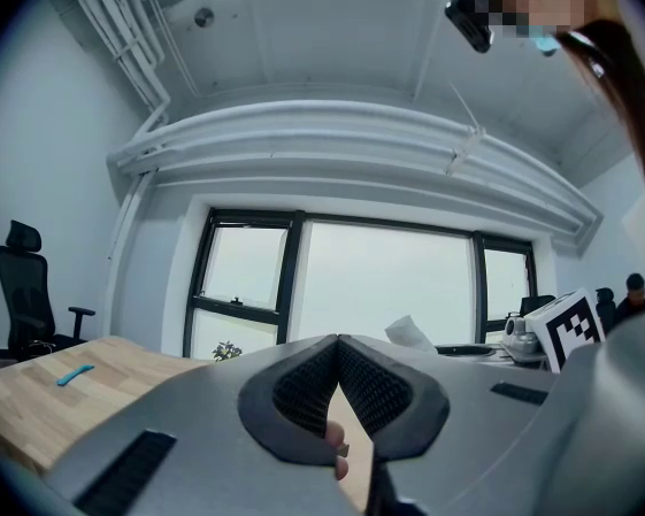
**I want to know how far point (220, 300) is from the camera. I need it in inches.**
54.8in

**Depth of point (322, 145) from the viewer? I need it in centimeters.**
94.4cm

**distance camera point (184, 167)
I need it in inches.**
49.3in

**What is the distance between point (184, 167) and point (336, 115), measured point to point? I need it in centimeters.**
143.6cm

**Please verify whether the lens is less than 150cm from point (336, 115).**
yes

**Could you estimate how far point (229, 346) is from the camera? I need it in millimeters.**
549mm

